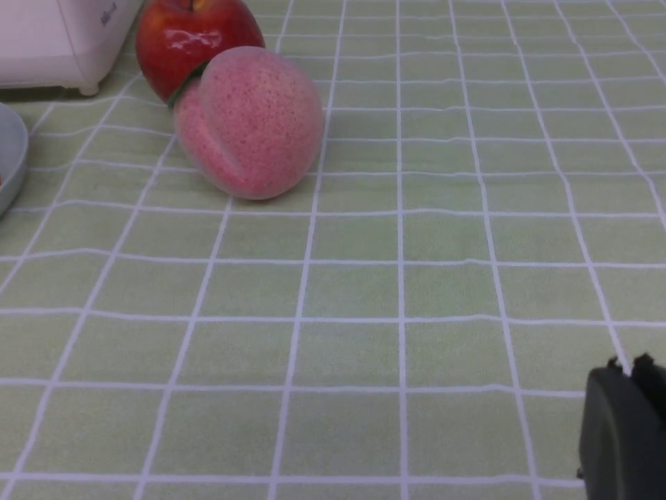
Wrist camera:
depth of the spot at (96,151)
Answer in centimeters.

Around 40.3 cm.

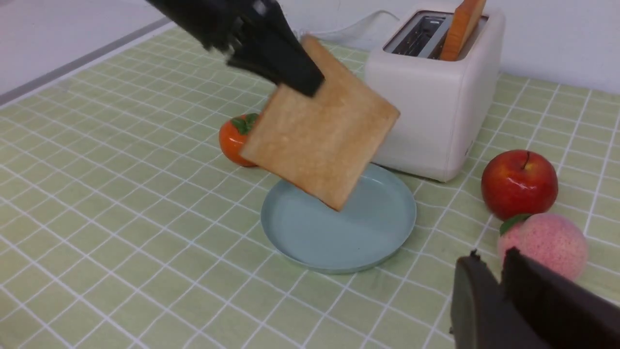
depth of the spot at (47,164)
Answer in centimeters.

Around 71.4 cm.

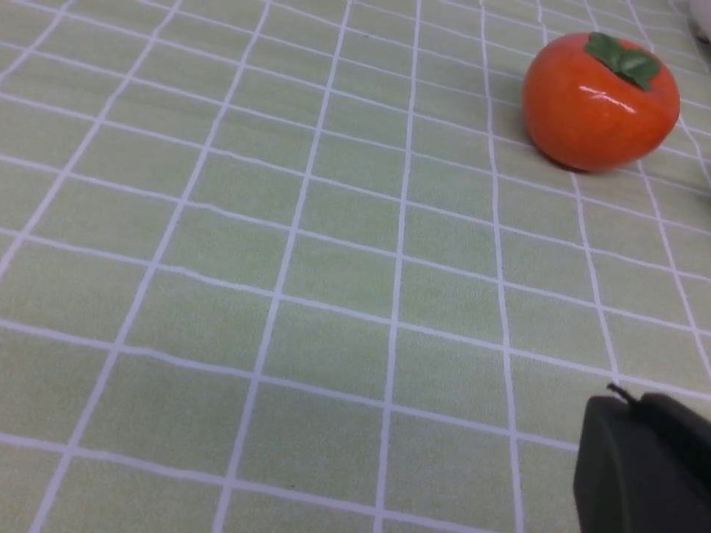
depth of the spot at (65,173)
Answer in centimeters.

Around 26.3 cm.

